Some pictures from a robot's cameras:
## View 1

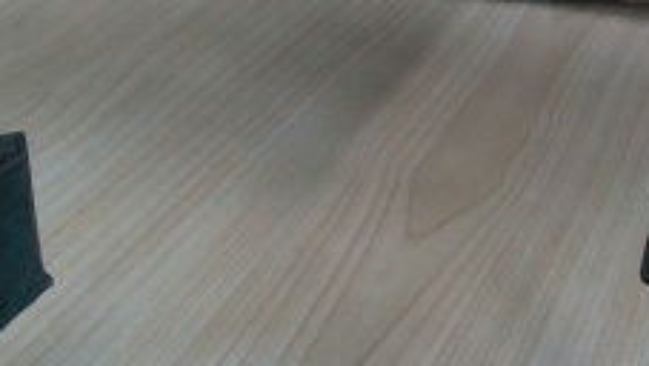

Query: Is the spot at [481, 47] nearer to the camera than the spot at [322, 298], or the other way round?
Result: spot at [322, 298]
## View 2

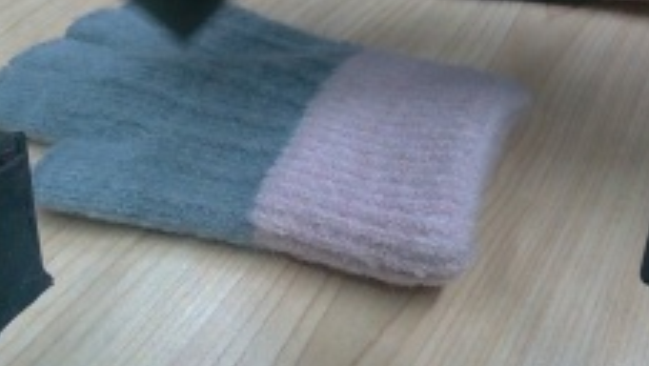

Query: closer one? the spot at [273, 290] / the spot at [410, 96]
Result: spot at [273, 290]
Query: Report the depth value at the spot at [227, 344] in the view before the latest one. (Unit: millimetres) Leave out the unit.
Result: 141
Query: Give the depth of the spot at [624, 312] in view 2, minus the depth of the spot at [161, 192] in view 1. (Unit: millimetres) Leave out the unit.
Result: -24
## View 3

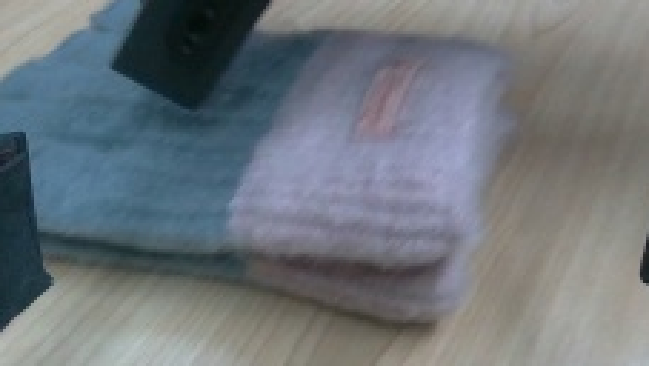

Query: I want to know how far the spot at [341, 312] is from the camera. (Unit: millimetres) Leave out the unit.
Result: 153
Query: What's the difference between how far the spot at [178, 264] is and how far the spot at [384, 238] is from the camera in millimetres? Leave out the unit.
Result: 27
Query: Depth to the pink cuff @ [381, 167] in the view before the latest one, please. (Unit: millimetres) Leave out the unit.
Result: 157
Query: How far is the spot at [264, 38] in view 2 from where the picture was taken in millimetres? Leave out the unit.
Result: 209
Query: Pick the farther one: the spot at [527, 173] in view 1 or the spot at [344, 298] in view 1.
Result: spot at [527, 173] in view 1
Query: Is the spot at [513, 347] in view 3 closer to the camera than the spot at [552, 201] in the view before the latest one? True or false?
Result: true
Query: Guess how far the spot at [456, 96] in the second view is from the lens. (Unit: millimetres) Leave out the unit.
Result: 176
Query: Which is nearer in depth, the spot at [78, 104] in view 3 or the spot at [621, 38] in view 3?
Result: spot at [78, 104] in view 3
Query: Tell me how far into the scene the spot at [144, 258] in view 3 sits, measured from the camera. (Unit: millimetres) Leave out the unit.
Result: 160
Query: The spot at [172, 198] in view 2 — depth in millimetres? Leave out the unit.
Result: 160
